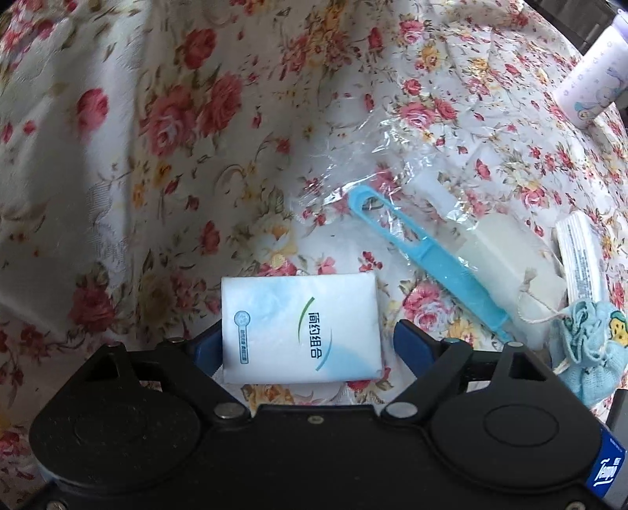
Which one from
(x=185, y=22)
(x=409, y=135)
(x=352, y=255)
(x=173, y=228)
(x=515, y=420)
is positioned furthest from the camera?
(x=409, y=135)

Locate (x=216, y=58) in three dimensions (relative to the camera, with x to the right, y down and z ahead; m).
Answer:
(-0.038, -0.076, 0.090)

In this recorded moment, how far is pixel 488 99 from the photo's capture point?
0.202m

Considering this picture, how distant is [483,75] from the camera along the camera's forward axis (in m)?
0.212

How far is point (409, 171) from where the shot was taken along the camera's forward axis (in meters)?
0.174

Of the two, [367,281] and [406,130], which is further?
[406,130]

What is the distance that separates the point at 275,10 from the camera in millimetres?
98

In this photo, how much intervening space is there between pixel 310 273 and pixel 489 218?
10.5cm

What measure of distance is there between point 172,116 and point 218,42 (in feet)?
0.111

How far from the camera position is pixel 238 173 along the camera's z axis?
14.1 cm

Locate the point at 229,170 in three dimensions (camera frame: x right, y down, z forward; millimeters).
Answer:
(-42, -42, 135)

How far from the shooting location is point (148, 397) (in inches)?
2.20

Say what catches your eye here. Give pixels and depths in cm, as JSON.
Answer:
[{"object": "tissue pack", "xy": [300, 328], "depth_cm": 12.0}, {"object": "floral cloth", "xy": [196, 157], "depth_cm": 11.3}]

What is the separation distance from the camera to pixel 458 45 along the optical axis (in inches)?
8.91

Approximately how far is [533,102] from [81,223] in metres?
0.364

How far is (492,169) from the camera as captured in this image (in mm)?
180

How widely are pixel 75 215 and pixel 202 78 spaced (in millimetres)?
67

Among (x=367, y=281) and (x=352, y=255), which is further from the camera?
(x=352, y=255)
